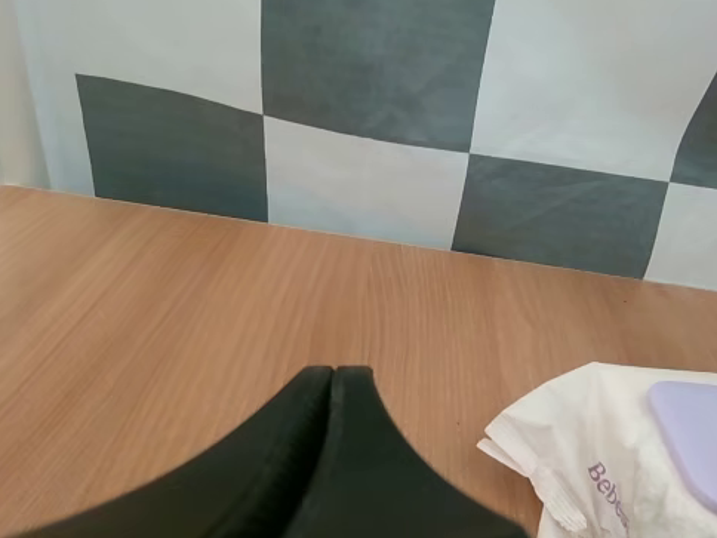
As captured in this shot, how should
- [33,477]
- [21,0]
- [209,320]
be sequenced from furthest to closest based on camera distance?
[21,0] → [209,320] → [33,477]

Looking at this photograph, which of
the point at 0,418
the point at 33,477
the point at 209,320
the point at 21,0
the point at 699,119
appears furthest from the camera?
the point at 21,0

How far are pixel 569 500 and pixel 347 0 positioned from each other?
0.324m

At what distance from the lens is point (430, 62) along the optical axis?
0.392 m

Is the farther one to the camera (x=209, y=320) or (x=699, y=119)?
(x=699, y=119)

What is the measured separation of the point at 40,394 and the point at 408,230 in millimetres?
264

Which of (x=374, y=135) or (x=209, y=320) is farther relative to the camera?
(x=374, y=135)

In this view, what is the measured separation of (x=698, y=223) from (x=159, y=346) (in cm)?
38.9

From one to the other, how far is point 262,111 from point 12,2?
185mm

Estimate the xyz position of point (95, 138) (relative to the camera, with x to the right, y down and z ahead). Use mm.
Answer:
(-202, -101, 461)

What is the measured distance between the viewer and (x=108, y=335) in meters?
0.335

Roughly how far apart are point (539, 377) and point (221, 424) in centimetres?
18.0

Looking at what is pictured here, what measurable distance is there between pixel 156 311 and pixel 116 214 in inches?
5.11

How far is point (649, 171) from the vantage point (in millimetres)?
408

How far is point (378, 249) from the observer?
0.439 m

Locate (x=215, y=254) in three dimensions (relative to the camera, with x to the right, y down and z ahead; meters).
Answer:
(-0.099, -0.010, 0.414)

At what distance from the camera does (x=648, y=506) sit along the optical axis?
0.192 m

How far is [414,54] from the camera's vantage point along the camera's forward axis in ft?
1.281

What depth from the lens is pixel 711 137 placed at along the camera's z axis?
0.389 meters

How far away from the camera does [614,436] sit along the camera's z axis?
0.229 metres

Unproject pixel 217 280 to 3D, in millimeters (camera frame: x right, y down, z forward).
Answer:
(-92, 8, 388)

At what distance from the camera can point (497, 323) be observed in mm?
372

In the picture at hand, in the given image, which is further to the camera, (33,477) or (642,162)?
(642,162)
